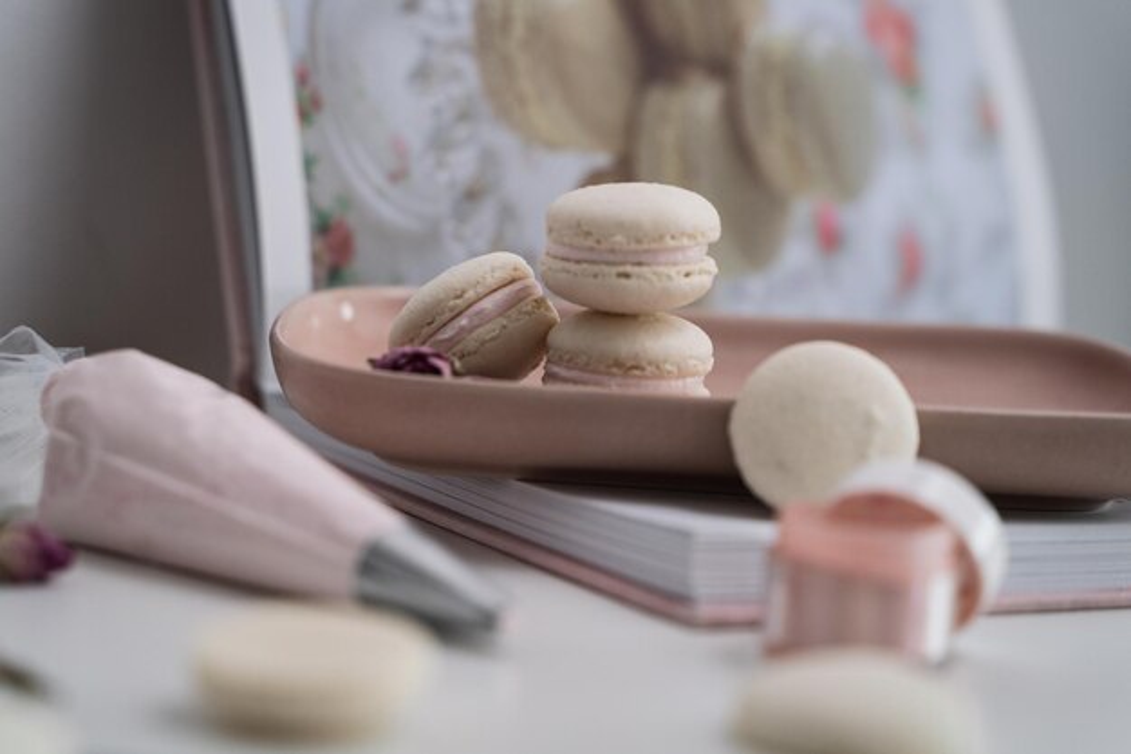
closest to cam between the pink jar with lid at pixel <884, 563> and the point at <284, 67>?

The pink jar with lid at pixel <884, 563>

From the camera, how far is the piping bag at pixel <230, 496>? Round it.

54 centimeters

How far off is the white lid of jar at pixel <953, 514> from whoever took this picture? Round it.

50 centimeters

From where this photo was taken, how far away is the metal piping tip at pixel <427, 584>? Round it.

51 centimeters

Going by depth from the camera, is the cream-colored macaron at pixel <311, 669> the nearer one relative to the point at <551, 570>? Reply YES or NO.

YES

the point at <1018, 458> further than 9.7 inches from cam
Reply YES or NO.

YES

